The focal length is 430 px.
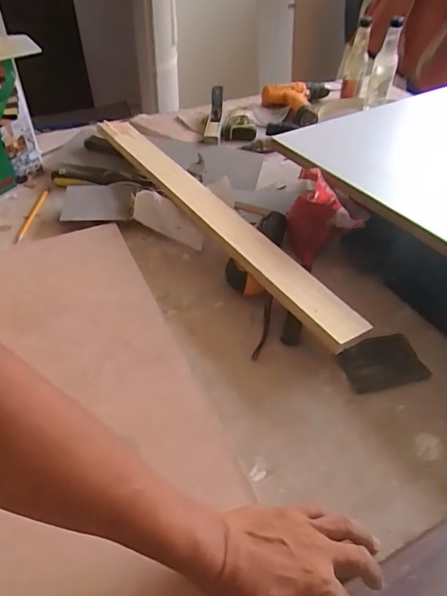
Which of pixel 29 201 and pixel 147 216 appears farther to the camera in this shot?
pixel 29 201

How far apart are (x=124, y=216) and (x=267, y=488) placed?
50.2 cm

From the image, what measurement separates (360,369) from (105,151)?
67.7 cm

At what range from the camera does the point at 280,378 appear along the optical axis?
21.81 inches

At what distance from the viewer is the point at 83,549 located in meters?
0.401

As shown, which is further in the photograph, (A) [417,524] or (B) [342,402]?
(B) [342,402]

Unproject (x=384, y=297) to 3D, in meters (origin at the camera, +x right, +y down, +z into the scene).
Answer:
(0.245, -0.001, 0.650)

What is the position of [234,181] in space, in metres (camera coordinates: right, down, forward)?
(0.024, -0.255, 0.936)

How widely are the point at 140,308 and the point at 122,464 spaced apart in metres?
0.327

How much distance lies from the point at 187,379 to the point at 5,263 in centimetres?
38.0

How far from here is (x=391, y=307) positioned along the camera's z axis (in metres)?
0.637

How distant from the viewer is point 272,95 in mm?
1137

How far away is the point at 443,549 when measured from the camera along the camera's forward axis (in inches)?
44.06

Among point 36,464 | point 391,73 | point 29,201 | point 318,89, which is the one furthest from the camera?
point 318,89

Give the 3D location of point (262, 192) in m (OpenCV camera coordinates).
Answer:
(0.078, -0.214, 0.867)

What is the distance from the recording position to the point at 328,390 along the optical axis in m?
0.539

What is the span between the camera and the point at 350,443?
0.494 m

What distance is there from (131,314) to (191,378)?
133mm

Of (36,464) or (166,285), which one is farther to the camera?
(166,285)

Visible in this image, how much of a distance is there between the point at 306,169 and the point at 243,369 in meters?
0.361

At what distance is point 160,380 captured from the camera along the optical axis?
0.528m

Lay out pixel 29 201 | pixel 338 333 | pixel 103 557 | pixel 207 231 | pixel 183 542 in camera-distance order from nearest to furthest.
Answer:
pixel 183 542, pixel 103 557, pixel 338 333, pixel 207 231, pixel 29 201

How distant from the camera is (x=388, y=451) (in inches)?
19.29
